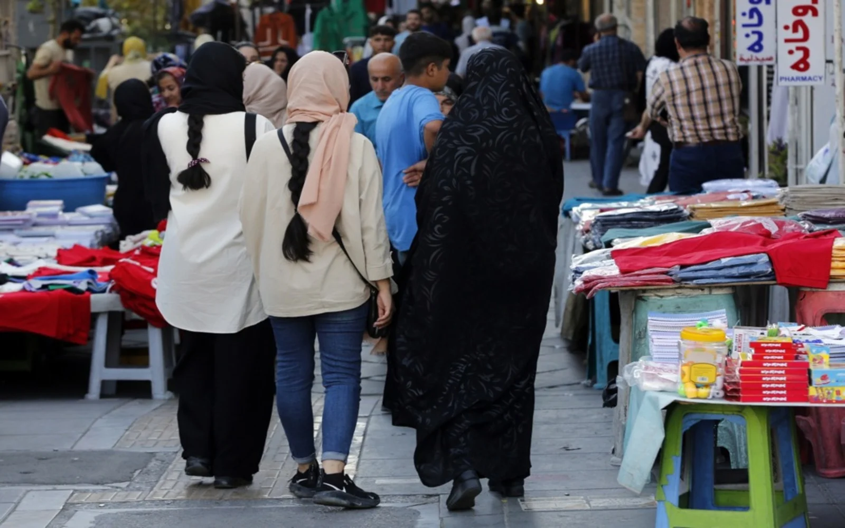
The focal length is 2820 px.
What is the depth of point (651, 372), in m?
9.172
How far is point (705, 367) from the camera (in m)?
8.805
